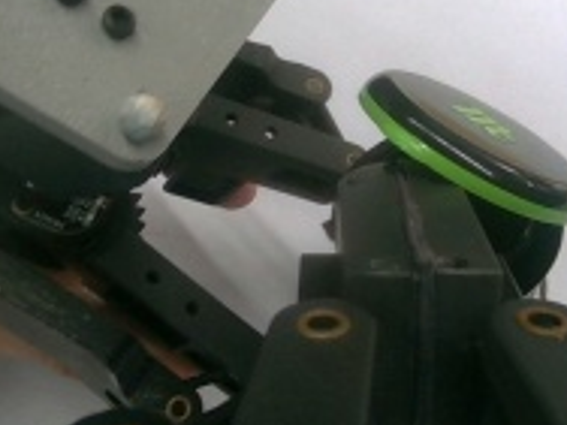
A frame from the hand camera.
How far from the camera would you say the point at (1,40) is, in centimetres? about 6 centimetres
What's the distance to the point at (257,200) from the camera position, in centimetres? about 25 centimetres
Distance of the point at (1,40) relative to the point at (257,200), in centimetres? about 19 centimetres
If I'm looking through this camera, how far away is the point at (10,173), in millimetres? about 100 millimetres
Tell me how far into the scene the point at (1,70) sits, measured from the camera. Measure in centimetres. about 6 centimetres
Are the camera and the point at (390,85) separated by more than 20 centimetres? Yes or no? no
